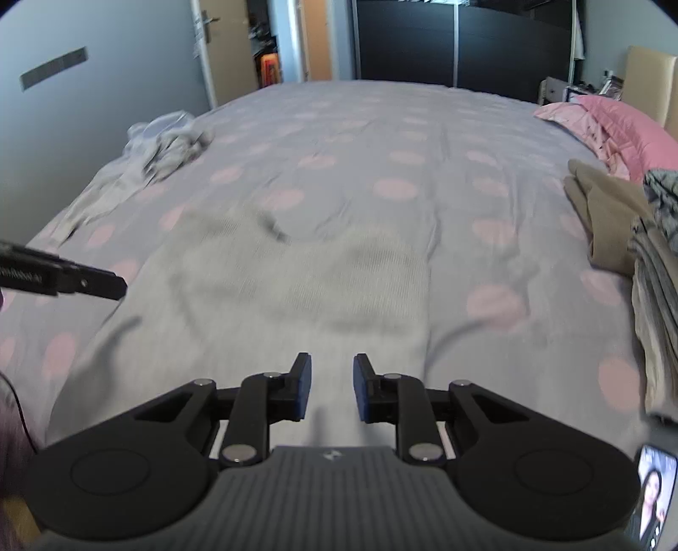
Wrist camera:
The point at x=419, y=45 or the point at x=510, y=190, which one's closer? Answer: the point at x=510, y=190
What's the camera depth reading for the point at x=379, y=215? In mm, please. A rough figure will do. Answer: 445 millimeters
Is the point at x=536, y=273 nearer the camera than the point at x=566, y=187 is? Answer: yes
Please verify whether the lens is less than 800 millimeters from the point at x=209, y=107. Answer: no
